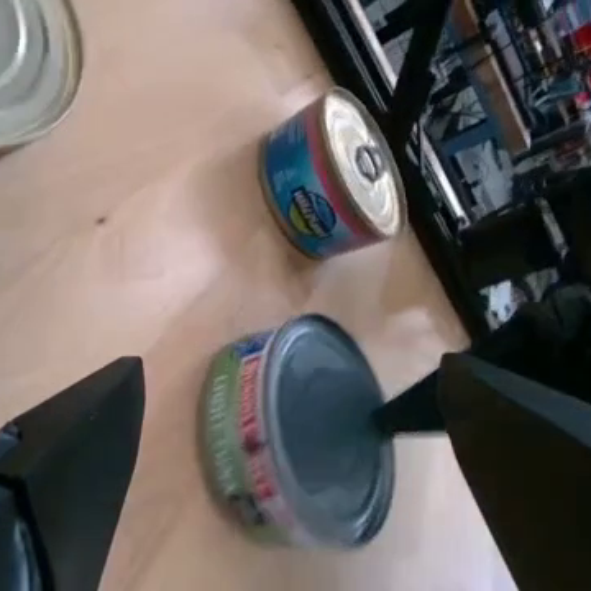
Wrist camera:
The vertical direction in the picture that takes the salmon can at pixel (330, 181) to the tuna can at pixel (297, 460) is down.
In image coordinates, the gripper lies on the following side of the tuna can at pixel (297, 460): left.
